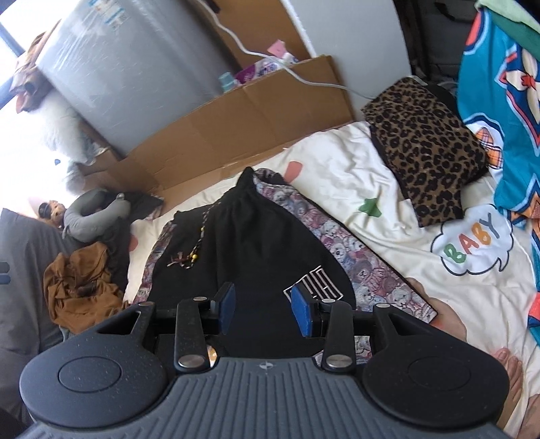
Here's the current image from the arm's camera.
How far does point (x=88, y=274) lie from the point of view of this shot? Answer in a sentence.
The distance between the lens and point (x=88, y=274) is 25.6 inches.
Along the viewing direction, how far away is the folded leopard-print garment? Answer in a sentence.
The estimated depth of the folded leopard-print garment from the camera is 15.0 inches.
